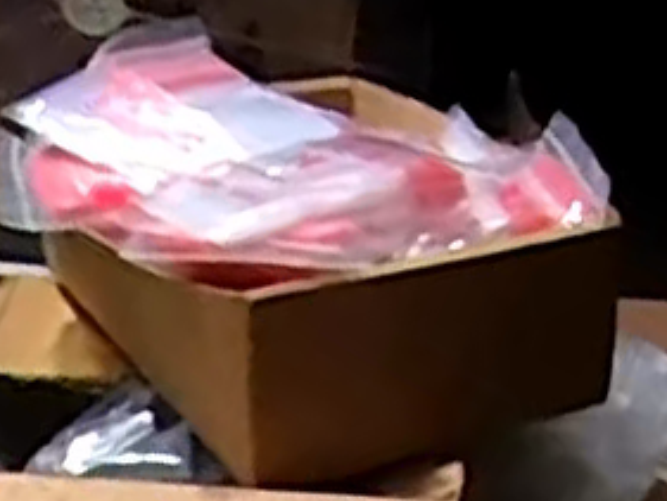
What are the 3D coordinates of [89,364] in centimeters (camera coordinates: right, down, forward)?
(-13.1, 6.1, 81.3)

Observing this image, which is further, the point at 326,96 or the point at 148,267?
the point at 326,96

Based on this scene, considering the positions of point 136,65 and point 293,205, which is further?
point 136,65

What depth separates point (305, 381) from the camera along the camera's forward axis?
0.676 metres

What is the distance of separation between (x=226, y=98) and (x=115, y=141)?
0.062m

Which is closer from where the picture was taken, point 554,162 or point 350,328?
point 350,328

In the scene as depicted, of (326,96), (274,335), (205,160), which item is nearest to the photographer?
(274,335)

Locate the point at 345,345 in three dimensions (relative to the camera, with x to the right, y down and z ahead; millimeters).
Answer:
(6, 43, 680)

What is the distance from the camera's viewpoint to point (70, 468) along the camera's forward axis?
713mm

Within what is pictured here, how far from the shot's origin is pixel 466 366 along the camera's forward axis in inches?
28.06

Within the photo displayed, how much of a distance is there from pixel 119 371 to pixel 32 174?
0.114 meters

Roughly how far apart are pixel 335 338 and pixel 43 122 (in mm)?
212

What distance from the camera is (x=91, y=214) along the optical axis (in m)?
0.744

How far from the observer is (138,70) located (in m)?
0.785

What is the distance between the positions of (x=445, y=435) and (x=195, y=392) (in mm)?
122

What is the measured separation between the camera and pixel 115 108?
0.776 metres

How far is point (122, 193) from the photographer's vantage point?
0.744 meters

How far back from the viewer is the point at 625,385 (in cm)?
113.8

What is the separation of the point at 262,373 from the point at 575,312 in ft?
0.556

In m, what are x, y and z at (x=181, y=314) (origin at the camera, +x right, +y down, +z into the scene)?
(-0.067, 0.029, 0.669)

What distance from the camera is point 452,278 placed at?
2.265 feet

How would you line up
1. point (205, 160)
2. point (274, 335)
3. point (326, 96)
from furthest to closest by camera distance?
point (326, 96), point (205, 160), point (274, 335)
